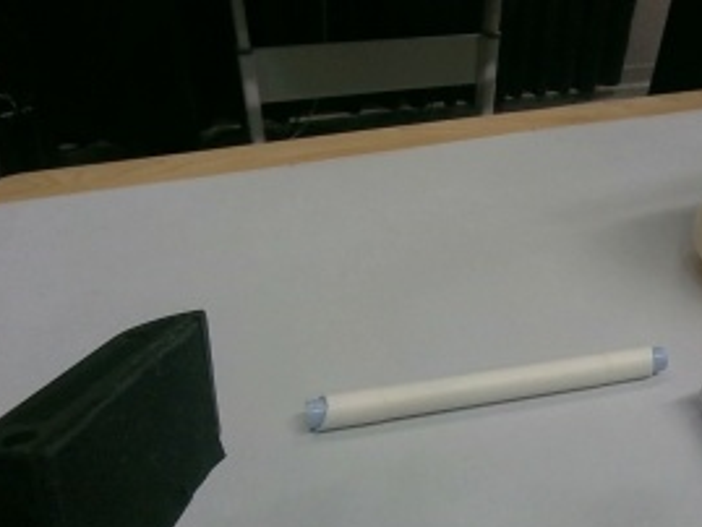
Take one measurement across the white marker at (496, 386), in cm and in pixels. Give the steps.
Physical size ≈ 14.9 cm
Endpoints: (305, 416), (666, 361)
Size in the image = √((666 - 305)² + (416 - 361)²) = 365 px
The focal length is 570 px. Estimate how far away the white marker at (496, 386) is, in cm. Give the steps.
Depth = focal length × physical size / size in the image = 570 × 14.9 / 365 = 23.3 cm
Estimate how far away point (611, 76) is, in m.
2.35
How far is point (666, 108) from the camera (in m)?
0.60
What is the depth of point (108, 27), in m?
1.48
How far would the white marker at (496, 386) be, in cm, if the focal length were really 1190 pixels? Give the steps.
Depth = focal length × physical size / size in the image = 1190 × 14.9 / 365 = 48.6 cm
